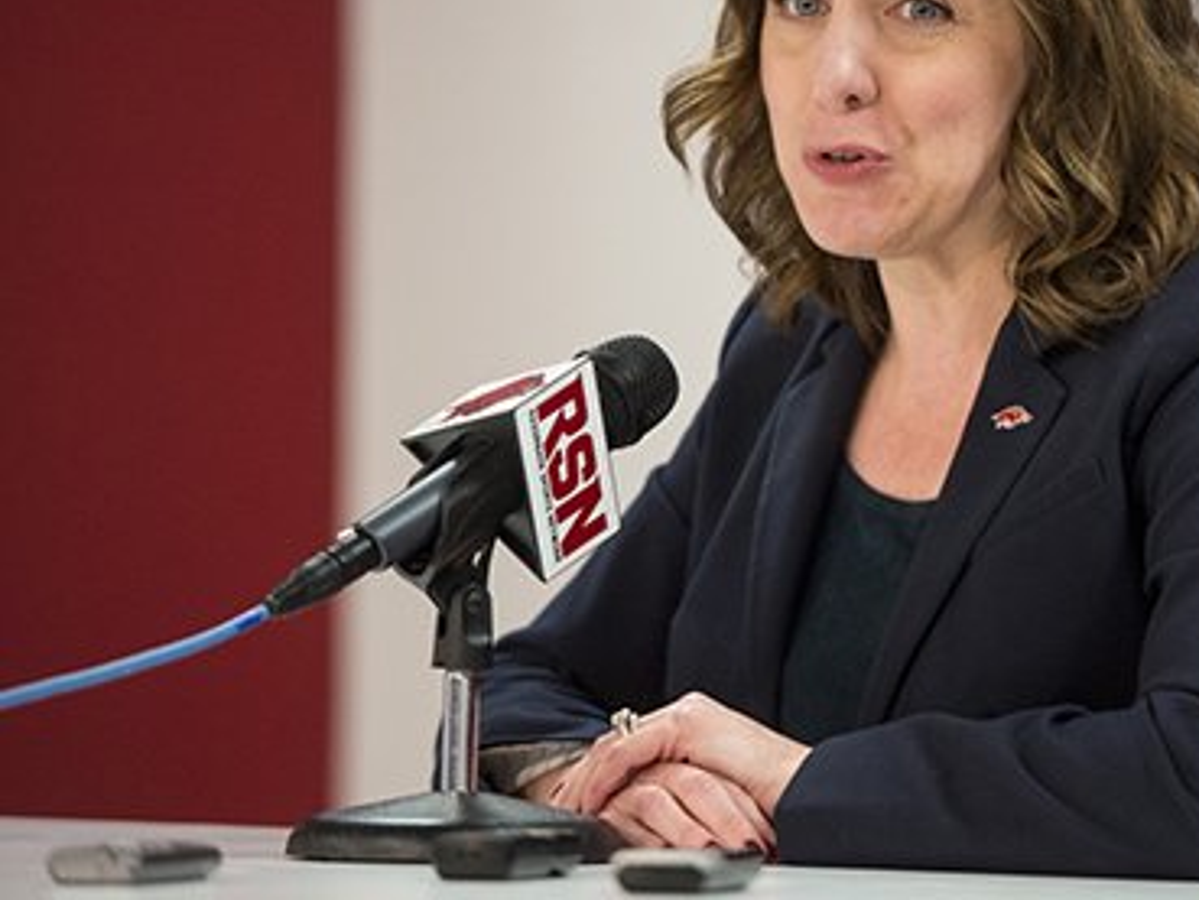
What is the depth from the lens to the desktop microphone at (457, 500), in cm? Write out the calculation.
Opposite edges: (262, 617), (667, 358)
True size across the view ≈ 20.5 cm
Size in the image = √((667 − 262)² + (617 − 358)²) = 481 px
Focal length ≈ 11340 px
Distance = focal length × true size ÷ size in the image = 11340 × 20.5 ÷ 481 = 483.3 cm
